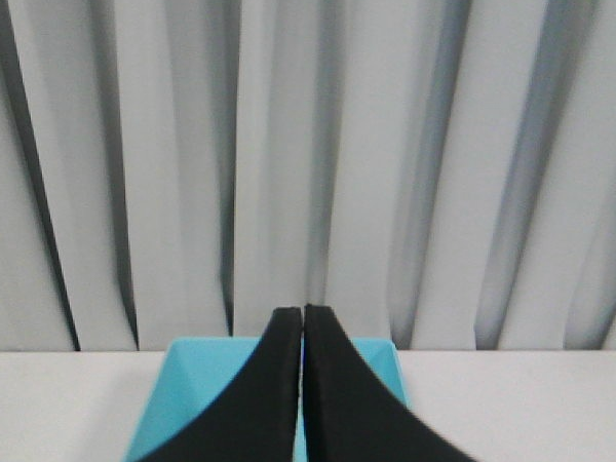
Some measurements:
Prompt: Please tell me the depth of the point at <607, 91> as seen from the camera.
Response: 523mm

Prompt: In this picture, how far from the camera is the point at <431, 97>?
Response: 567mm

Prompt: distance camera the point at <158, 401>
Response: 488mm

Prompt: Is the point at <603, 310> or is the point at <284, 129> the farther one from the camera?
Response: The point at <603, 310>

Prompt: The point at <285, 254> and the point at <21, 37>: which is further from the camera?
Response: The point at <285, 254>

